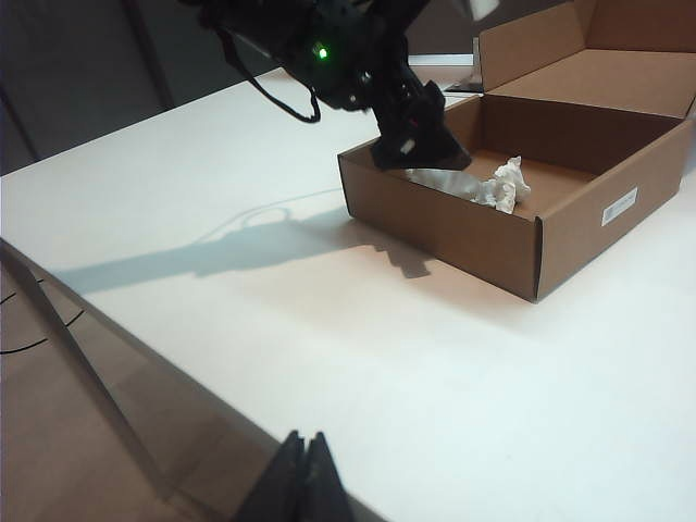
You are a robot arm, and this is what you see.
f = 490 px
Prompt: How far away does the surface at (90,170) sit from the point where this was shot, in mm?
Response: 744 mm.

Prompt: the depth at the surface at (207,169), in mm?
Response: 654 mm.

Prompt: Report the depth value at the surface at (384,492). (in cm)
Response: 23.1 cm.

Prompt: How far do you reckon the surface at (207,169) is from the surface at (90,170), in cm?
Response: 22.0 cm.

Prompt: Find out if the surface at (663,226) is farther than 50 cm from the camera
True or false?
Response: False.

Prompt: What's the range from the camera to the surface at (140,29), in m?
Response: 2.279 m.

